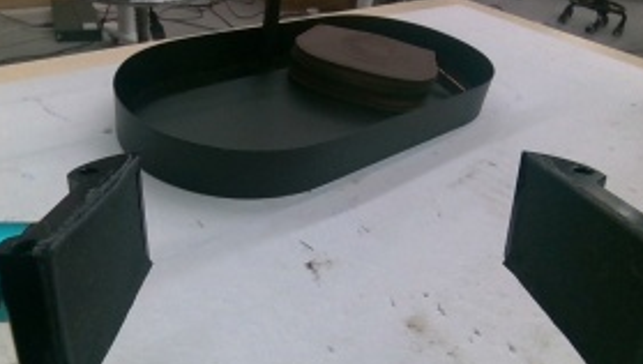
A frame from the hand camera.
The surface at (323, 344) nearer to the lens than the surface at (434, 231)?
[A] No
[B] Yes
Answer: [B]
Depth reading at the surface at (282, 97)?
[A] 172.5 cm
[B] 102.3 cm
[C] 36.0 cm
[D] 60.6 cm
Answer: [C]
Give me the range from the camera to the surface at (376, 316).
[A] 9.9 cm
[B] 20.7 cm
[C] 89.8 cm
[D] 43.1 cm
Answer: [B]
